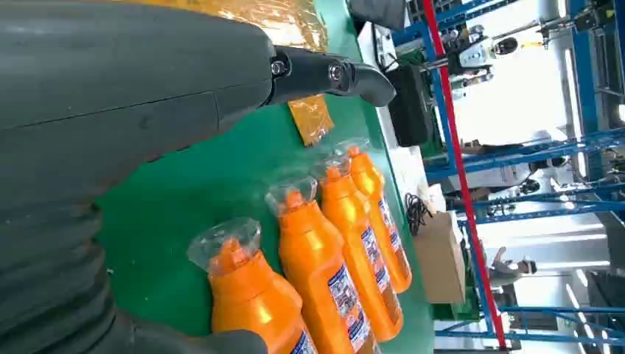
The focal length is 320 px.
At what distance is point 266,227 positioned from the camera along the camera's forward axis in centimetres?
37.5

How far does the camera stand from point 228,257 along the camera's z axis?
0.258 metres

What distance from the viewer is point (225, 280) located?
260mm

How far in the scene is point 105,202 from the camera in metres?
0.222

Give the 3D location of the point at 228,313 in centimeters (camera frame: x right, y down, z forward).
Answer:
(-7.4, 11.2, 26.1)

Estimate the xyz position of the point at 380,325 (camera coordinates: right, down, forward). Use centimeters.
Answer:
(9.5, 22.2, 47.5)

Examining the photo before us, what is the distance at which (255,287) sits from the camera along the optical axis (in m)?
0.264

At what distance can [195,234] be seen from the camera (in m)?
0.285

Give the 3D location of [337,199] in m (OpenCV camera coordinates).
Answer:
(0.028, 0.030, 0.458)

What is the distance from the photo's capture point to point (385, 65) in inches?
41.71

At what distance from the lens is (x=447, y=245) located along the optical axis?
3.032ft

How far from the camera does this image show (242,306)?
259 millimetres
